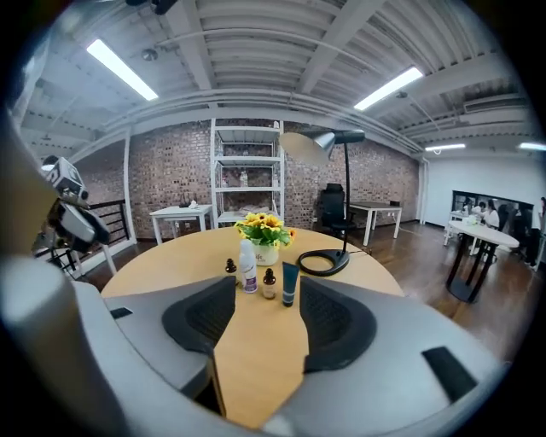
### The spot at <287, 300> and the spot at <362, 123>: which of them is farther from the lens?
the spot at <362, 123>

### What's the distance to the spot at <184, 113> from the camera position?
6.2 feet

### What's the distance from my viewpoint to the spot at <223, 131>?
5.3 feet

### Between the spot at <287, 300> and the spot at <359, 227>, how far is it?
11.4 feet

